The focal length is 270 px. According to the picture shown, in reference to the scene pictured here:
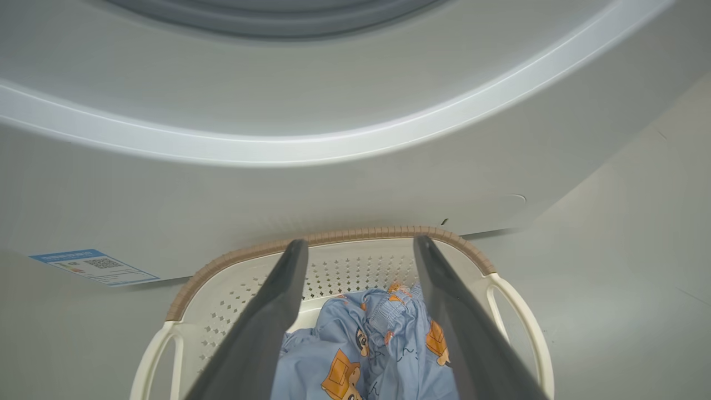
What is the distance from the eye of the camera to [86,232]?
19.1cm

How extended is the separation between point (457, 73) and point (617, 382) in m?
0.449

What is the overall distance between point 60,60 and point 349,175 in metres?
0.162

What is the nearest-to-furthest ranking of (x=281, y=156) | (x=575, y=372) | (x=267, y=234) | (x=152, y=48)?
(x=152, y=48) → (x=281, y=156) → (x=267, y=234) → (x=575, y=372)

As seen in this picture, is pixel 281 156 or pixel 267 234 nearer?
pixel 281 156

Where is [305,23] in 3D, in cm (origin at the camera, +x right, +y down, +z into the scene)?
(-2.4, -9.3, 13.3)

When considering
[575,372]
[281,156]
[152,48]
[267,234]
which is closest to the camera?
[152,48]

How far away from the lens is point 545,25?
0.146 metres

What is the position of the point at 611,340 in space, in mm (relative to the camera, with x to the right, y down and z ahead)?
(355, 178, 364)

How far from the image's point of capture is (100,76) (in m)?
0.129

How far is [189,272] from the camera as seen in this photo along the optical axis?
28.7cm

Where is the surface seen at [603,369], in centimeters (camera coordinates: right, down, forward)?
(32.5, 20.6, 34.2)

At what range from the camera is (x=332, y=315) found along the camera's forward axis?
0.291 meters

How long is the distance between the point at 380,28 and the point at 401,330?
0.231 m

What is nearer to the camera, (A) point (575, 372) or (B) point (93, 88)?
(B) point (93, 88)

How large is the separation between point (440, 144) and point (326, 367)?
21.5 cm

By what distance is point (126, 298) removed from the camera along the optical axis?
1.015 feet

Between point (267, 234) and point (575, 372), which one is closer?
point (267, 234)

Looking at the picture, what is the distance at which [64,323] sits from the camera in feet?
0.946

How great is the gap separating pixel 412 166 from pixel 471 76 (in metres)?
0.069

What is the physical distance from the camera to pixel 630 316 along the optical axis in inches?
15.24

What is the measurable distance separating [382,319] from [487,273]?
0.340ft

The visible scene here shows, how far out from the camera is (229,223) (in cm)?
22.1
